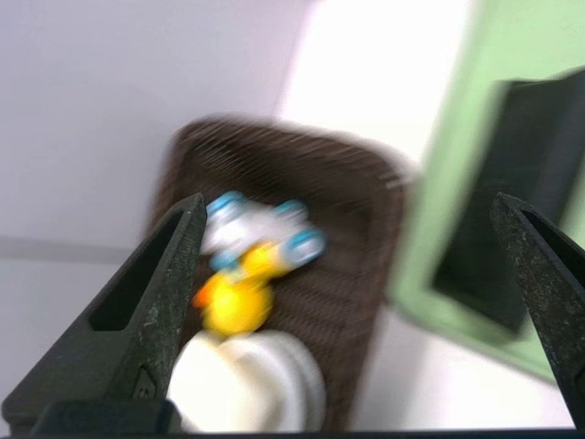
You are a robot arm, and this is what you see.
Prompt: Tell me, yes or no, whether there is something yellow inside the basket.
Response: Yes, there is.

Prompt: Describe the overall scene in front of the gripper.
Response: A dark brown basket sits on a pale surface, holding a yellow rubber-duck-like object, some clear and blue items, and white objects near the bottom. To the right is a light green surface or tray with a black rectangular object on it. The view is blurry, and black gripper fingers show at both sides.

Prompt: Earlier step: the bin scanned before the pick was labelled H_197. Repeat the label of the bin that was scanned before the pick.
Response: The bin was labelled H_197.

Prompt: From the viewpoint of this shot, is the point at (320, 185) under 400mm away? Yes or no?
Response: Yes

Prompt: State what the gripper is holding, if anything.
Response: Nothing; its fingers look empty.

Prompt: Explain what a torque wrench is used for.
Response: A torque wrench is used to tighten a bolt or nut to a specific torque.

